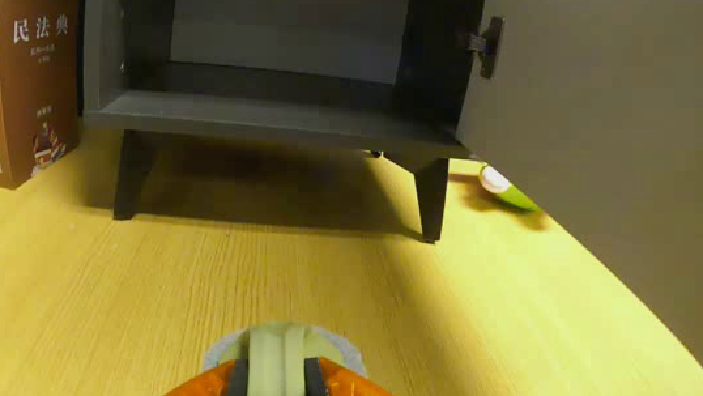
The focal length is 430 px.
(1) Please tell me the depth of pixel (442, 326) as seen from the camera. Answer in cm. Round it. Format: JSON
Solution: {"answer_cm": 35}
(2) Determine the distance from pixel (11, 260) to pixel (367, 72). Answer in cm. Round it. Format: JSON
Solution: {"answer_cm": 53}
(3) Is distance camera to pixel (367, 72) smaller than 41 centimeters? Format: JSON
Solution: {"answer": false}
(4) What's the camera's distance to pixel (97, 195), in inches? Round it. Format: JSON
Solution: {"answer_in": 16}
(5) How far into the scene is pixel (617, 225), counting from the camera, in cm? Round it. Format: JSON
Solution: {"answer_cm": 20}
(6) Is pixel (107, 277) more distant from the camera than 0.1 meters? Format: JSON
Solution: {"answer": true}
